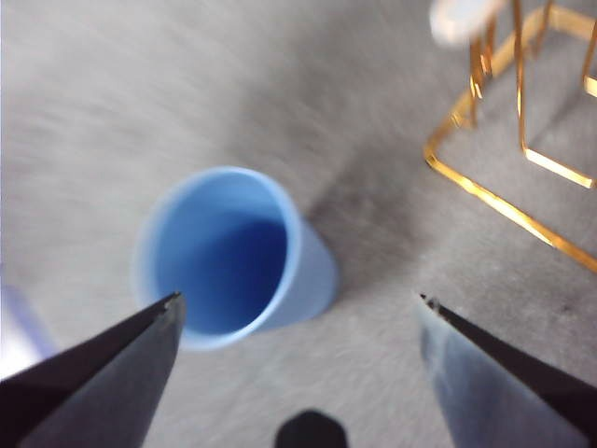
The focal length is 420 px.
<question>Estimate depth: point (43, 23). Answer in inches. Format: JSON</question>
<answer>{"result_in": 19.5}</answer>
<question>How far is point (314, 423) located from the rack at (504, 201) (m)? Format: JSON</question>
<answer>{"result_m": 0.179}</answer>
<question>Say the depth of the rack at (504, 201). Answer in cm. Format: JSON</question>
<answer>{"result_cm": 25.6}</answer>
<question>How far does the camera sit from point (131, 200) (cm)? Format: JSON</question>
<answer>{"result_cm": 36.5}</answer>
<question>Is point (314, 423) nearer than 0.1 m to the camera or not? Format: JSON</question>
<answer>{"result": false}</answer>
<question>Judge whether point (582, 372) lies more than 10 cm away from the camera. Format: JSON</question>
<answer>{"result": true}</answer>
